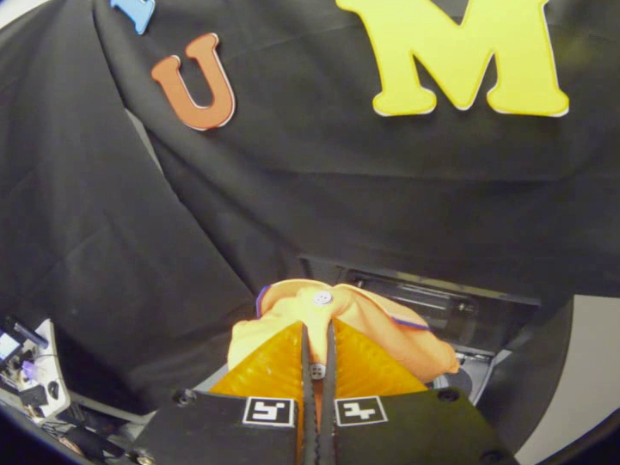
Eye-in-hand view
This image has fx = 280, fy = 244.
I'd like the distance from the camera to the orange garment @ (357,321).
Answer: 0.143 m.
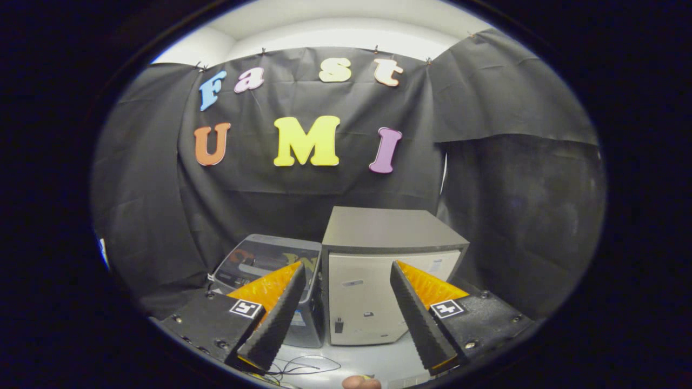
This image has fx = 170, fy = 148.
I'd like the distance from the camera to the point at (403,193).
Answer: 0.963 m.
